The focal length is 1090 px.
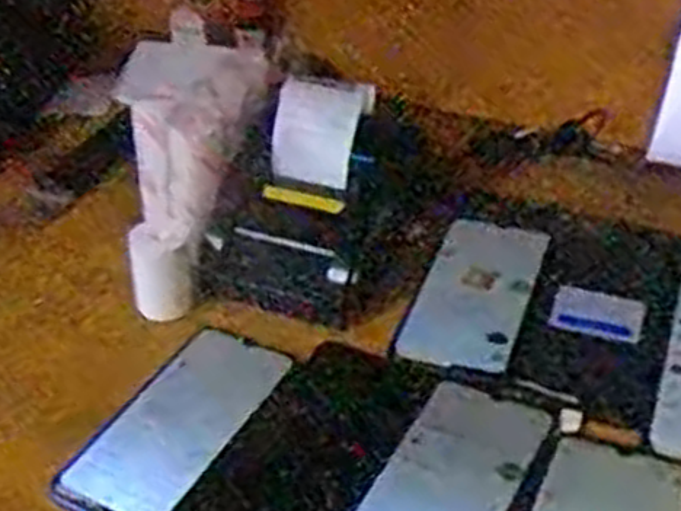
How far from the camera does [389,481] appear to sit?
1.987 ft

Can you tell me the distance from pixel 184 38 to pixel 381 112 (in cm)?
27.9

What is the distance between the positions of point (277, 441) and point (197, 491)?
2.29 inches

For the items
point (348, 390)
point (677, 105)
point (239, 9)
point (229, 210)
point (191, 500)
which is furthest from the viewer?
point (239, 9)

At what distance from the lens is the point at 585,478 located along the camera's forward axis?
1.994 feet

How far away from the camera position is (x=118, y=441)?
630 mm

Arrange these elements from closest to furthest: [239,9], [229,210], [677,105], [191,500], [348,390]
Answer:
[677,105]
[191,500]
[348,390]
[229,210]
[239,9]

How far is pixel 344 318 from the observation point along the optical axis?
0.708 metres

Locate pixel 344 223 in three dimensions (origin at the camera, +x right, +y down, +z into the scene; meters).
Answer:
(0.002, -0.022, 0.743)

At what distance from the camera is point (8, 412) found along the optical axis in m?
0.688

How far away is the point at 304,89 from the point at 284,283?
14.0cm

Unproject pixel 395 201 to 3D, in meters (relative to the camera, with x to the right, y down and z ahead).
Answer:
(0.037, -0.037, 0.756)

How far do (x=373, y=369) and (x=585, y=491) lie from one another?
148 millimetres

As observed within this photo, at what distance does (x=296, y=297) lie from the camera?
2.347 feet

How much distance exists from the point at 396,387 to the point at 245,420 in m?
0.094

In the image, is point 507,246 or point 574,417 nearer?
point 574,417

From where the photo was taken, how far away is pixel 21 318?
730 mm

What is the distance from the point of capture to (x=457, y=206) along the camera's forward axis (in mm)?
771

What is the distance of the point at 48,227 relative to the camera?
2.578ft

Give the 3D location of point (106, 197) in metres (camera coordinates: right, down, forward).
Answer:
(-0.176, -0.044, 0.811)

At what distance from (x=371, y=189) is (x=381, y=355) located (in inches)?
4.91

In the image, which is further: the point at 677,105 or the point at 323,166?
the point at 323,166

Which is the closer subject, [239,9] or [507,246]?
[507,246]
